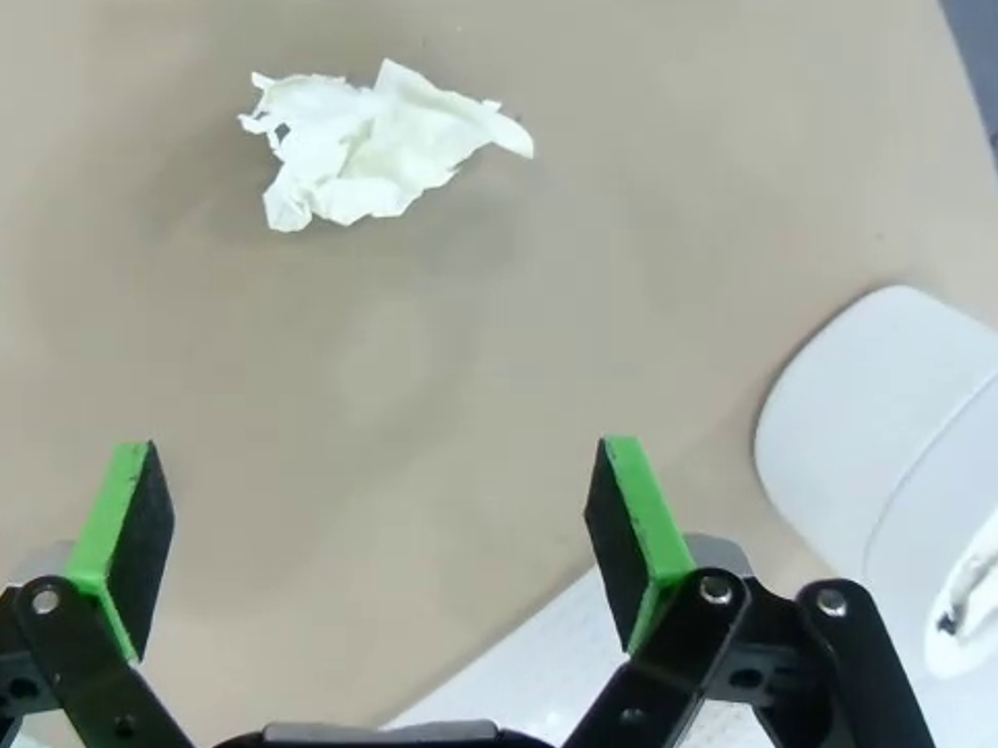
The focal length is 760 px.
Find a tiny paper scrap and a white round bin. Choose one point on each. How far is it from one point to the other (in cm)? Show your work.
Tiny paper scrap: pixel (358, 149), depth ≈ 22.6 cm
White round bin: pixel (914, 428), depth ≈ 24.6 cm
Offset across the image ≈ 22.7 cm
Depth offset = 24.6 − 22.6 = 2.0 cm
Total distance = √(offset across the image² + depth offset²) = √(22.7² + 2.0²) = 22.8 cm
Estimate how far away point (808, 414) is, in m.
0.296
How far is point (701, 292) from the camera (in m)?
0.304
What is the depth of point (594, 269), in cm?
28.7
